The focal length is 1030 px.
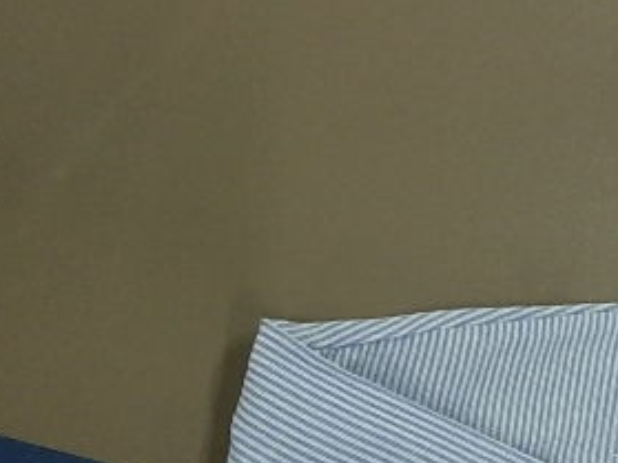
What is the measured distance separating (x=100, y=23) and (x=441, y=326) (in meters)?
0.140

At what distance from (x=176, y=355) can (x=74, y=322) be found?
30 millimetres

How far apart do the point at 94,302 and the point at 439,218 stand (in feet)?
0.350

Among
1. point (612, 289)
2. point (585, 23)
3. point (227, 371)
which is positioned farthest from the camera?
point (585, 23)

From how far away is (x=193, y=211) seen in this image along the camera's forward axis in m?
0.311

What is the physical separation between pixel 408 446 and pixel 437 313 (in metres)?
0.041

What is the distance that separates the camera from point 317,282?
31.2 centimetres

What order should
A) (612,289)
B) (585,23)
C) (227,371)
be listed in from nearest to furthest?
(227,371), (612,289), (585,23)

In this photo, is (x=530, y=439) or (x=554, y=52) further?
(x=554, y=52)

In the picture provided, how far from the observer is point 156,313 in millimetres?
302

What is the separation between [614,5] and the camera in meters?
0.354

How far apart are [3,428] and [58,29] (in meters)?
0.119

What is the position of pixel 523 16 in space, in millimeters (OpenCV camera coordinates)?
(73, -74, 347)

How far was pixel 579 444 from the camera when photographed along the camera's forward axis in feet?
1.012

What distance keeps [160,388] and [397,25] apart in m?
0.139

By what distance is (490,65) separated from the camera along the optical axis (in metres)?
0.340

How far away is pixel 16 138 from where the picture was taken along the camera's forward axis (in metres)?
0.309

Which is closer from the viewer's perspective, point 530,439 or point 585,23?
point 530,439

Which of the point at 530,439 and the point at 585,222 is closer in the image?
the point at 530,439

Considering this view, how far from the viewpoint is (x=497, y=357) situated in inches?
12.25

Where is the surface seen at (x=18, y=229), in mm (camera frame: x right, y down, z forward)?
(-82, -1, 302)

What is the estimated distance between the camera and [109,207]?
308 mm

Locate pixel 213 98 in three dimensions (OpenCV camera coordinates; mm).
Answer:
(-29, -41, 322)
